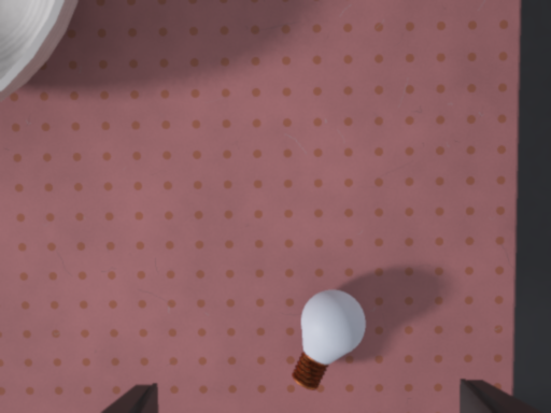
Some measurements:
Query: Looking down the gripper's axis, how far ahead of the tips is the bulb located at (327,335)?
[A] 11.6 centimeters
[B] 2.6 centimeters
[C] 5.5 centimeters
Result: [C] 5.5 centimeters
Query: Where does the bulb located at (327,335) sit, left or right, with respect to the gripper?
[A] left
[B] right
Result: [B] right
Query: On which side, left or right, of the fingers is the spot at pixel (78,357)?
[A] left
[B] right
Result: [A] left
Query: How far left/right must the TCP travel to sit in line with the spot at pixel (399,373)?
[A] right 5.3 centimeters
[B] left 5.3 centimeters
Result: [A] right 5.3 centimeters
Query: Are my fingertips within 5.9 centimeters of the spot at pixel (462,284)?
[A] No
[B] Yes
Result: [A] No
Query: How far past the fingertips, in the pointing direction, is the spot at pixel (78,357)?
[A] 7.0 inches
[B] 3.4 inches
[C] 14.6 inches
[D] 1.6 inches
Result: [B] 3.4 inches
